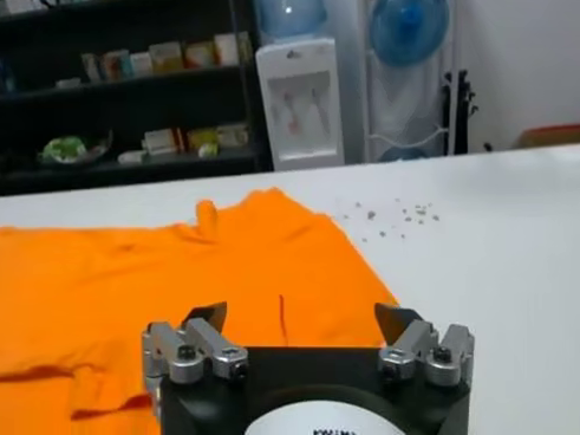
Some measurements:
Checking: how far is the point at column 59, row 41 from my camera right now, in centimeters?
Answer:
184.5 centimeters
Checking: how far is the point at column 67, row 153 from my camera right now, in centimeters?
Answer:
183.2 centimeters
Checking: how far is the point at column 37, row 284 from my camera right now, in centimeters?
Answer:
41.4 centimeters
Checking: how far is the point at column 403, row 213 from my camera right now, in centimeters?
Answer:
44.2 centimeters
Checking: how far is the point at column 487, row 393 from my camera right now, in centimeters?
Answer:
24.0 centimeters
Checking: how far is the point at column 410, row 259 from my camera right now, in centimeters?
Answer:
36.6 centimeters
